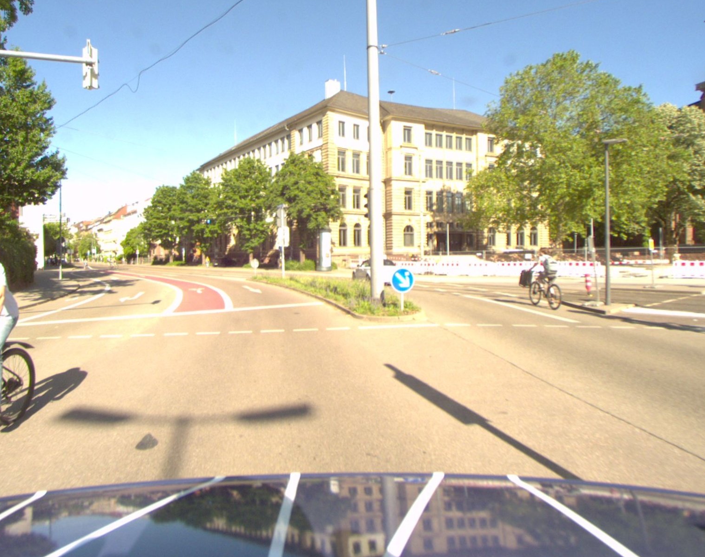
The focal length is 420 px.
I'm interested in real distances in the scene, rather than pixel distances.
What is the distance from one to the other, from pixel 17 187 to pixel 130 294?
1402 cm

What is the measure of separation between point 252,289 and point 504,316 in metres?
13.0

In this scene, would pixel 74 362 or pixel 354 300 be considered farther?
pixel 354 300

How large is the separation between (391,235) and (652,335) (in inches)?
1845

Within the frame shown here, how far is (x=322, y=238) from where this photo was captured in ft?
142

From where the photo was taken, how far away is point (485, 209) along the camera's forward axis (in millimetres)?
44097

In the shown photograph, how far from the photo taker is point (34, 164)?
2746cm

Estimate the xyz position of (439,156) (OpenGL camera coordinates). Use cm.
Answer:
(1143, 1681, -5971)

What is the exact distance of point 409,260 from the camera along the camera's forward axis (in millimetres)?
46298

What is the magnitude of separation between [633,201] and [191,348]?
137 ft

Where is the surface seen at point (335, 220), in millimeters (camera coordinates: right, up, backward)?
(-2130, 6177, -44816)

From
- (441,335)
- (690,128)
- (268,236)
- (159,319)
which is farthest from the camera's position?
(268,236)

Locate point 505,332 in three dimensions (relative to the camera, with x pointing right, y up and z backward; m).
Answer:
(3.16, -1.13, -9.63)

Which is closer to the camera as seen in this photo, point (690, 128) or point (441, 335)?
point (441, 335)

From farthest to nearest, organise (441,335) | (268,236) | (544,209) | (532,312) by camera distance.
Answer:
(268,236) > (544,209) > (532,312) > (441,335)

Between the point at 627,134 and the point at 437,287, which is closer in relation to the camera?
the point at 437,287

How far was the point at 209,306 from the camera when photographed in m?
14.6

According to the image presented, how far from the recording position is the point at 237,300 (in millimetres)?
16257

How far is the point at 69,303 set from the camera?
55.6 feet

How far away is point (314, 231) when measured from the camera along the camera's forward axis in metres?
45.8

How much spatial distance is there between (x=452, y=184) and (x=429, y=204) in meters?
4.88

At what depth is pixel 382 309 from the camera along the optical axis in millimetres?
11119

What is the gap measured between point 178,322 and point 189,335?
7.01 ft
